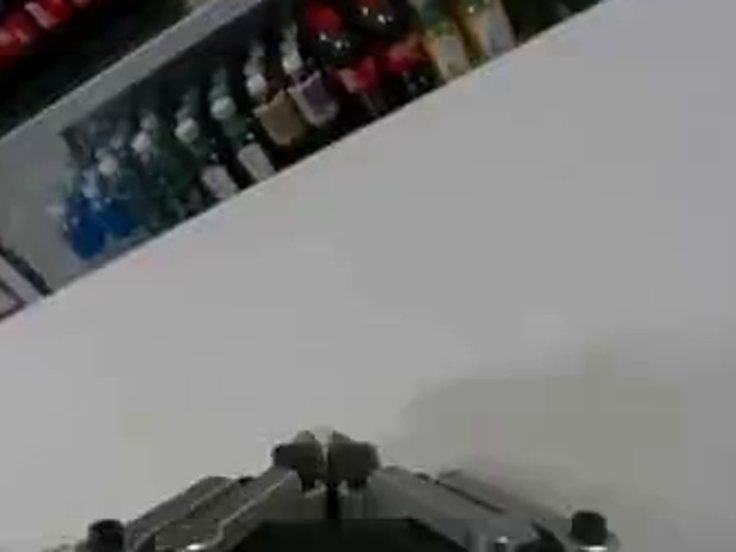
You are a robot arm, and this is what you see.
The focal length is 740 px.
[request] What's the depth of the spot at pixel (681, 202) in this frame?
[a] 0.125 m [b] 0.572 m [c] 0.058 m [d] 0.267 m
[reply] [d] 0.267 m
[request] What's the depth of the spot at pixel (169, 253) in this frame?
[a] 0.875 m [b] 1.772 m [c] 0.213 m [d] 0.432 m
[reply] [d] 0.432 m
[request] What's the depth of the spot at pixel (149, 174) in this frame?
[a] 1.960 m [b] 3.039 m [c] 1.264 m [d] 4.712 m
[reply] [c] 1.264 m
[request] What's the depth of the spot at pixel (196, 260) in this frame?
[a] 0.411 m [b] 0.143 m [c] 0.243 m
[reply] [a] 0.411 m
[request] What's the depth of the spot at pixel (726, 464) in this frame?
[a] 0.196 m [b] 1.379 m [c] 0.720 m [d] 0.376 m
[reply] [a] 0.196 m
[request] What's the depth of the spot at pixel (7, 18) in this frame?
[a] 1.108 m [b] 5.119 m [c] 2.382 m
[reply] [a] 1.108 m
